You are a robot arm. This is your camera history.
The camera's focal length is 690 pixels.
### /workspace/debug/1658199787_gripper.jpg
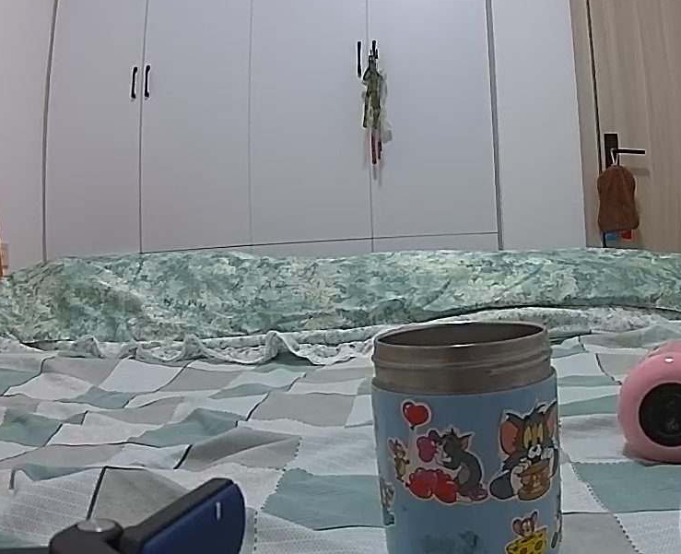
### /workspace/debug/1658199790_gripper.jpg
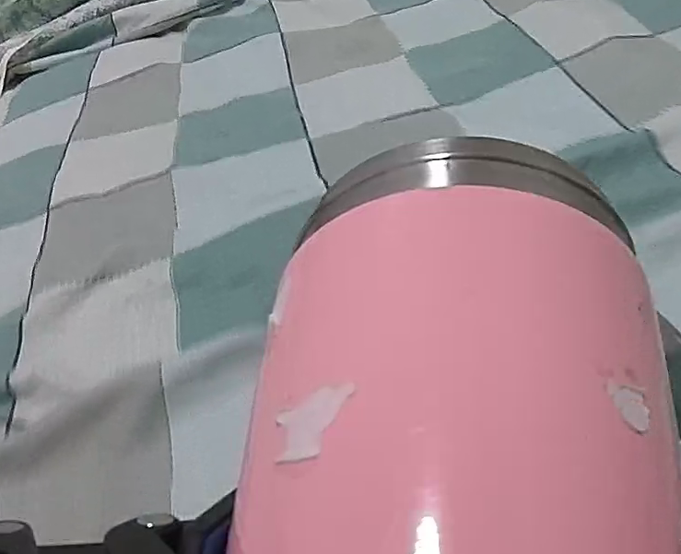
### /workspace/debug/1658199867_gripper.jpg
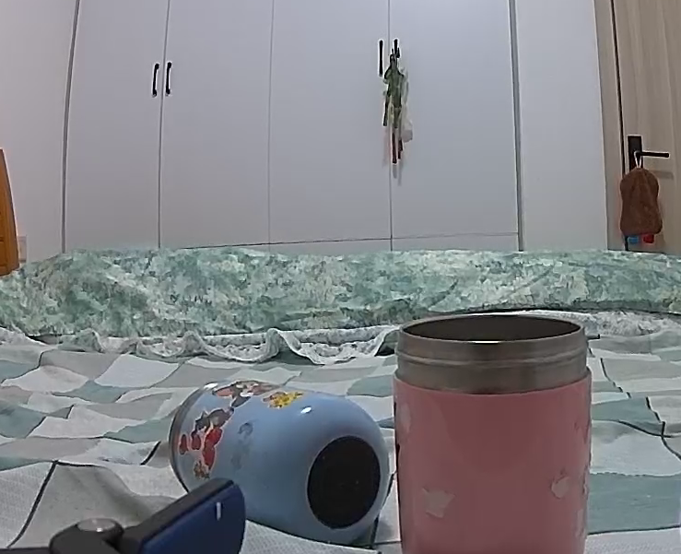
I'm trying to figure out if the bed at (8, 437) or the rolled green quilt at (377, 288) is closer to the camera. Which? the bed
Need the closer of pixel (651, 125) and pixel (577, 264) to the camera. pixel (577, 264)
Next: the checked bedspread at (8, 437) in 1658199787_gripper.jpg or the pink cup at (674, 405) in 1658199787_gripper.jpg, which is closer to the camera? the pink cup
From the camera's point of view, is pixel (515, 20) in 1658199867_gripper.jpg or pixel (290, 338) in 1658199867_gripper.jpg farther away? pixel (515, 20) in 1658199867_gripper.jpg
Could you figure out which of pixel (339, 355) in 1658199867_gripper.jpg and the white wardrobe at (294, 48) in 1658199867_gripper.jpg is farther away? the white wardrobe at (294, 48) in 1658199867_gripper.jpg
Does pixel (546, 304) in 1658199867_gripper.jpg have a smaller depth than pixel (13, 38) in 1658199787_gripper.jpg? yes
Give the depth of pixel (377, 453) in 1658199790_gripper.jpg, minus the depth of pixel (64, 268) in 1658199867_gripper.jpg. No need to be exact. -4 feet
